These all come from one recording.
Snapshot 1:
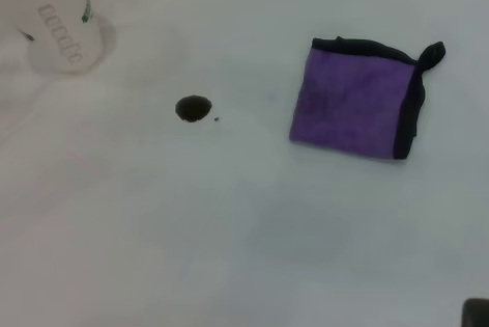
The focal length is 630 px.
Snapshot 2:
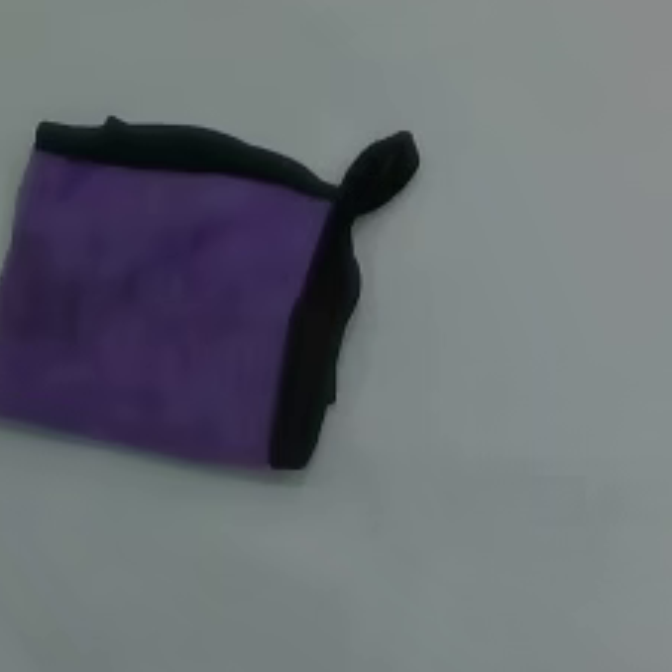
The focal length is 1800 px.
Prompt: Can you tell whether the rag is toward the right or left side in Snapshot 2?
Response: Left.

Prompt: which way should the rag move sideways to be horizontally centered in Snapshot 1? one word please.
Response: Left.

